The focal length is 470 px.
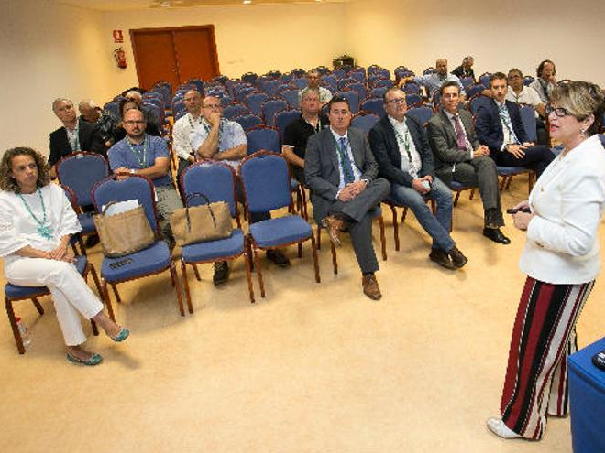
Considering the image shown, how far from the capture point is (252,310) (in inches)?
141

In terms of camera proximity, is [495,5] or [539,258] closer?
[539,258]

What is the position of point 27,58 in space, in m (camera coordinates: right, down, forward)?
(-4.87, -2.99, 8.71)

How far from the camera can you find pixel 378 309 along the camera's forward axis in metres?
3.40

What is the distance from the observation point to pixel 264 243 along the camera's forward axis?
3569 millimetres

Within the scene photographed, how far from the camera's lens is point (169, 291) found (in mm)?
3993

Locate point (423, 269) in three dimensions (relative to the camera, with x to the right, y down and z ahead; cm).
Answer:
(100, 36, 389)

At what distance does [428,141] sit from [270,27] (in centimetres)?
1388

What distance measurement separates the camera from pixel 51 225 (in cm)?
339

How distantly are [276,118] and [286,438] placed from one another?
413cm

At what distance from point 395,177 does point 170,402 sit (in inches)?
97.2

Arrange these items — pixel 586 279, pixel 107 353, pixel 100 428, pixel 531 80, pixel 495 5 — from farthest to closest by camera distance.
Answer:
pixel 495 5 → pixel 531 80 → pixel 107 353 → pixel 100 428 → pixel 586 279

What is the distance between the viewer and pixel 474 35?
1090cm

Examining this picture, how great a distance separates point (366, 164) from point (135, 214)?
191 cm

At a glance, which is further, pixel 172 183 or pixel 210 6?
pixel 210 6

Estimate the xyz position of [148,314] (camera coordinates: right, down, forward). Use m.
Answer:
(-1.17, 0.67, 3.69)

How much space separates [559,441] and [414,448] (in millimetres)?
672

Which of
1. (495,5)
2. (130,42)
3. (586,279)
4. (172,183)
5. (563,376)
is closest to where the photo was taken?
(586,279)

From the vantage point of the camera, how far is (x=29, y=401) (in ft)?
9.57

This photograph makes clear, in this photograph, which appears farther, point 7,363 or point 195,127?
point 195,127

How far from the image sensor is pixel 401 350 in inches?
115

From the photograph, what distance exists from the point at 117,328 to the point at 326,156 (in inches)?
80.6

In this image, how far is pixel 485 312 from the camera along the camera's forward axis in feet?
10.5
